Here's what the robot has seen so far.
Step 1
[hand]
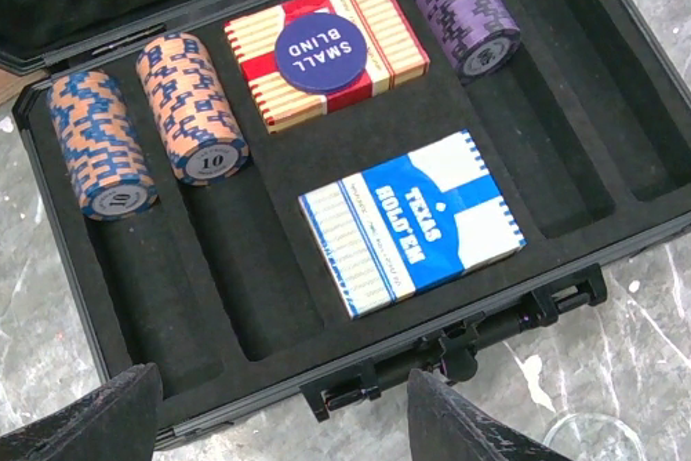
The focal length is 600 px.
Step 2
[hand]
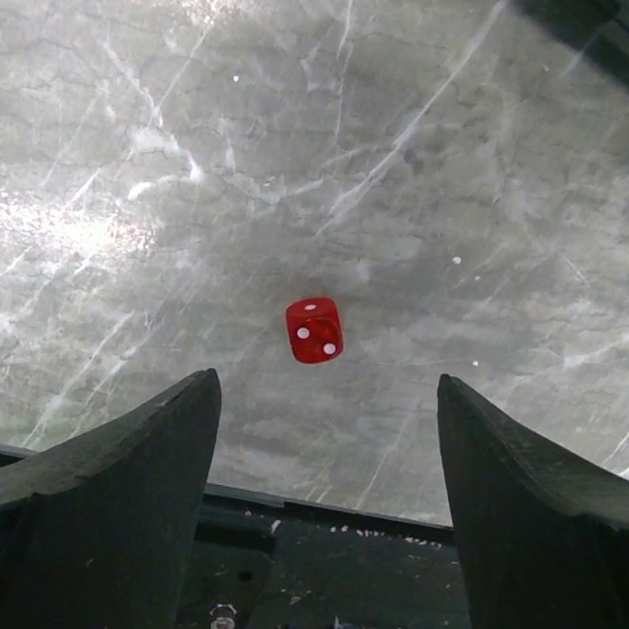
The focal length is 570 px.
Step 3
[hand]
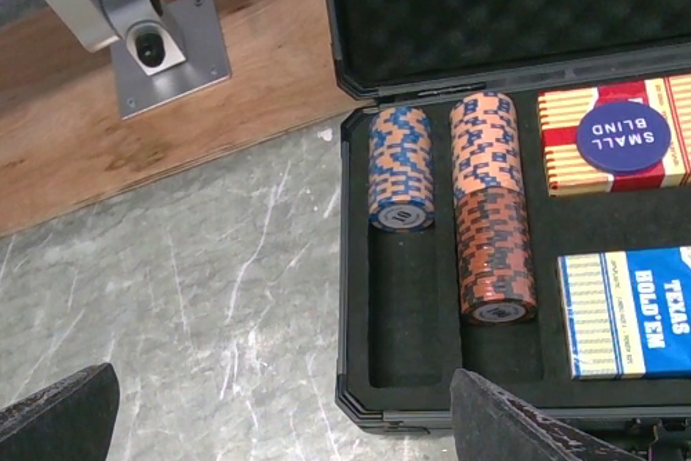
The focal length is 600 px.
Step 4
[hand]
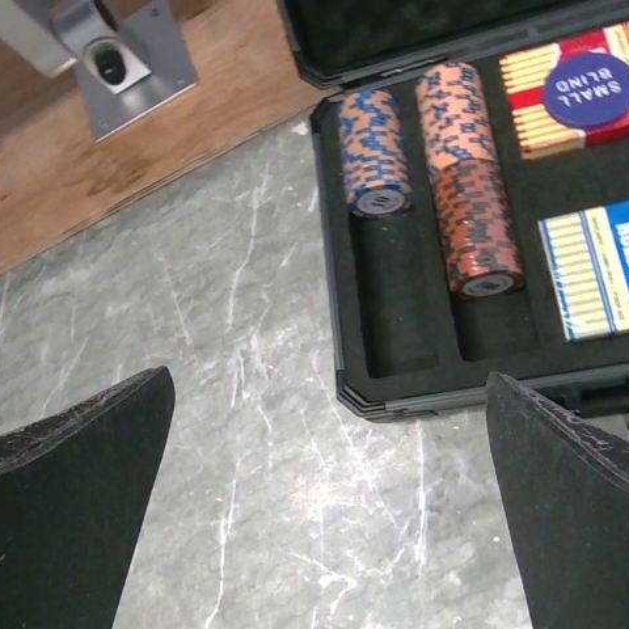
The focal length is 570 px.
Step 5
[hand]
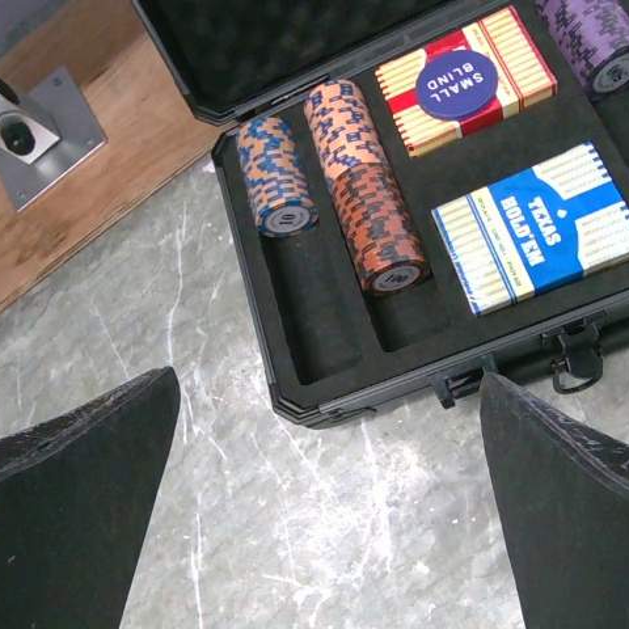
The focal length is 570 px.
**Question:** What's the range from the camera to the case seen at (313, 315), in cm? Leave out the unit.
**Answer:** 35.3

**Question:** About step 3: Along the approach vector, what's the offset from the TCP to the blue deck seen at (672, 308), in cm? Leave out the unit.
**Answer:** 10.6

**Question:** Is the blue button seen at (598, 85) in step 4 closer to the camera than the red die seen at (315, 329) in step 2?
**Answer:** nope

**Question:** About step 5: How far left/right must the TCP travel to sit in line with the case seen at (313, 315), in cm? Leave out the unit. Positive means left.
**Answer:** +1.8

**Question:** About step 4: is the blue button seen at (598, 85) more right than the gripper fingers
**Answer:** yep

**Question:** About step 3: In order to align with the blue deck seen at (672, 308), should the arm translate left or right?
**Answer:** right

